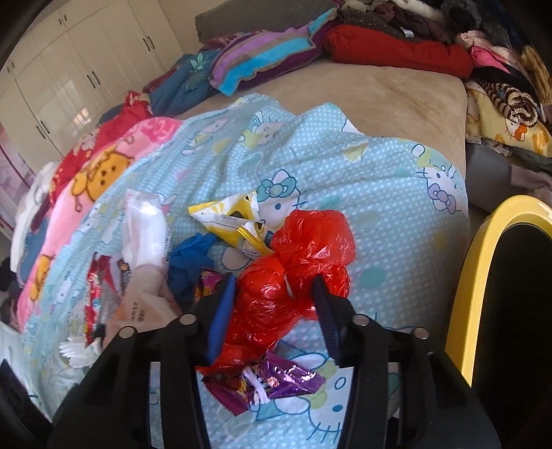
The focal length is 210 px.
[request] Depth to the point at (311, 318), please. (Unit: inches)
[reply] 4.6 in
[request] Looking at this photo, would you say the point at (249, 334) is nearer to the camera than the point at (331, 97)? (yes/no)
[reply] yes
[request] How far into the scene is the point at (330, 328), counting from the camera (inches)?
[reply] 3.0 in
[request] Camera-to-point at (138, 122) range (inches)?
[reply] 20.4 in
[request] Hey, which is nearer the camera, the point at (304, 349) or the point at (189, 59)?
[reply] the point at (304, 349)
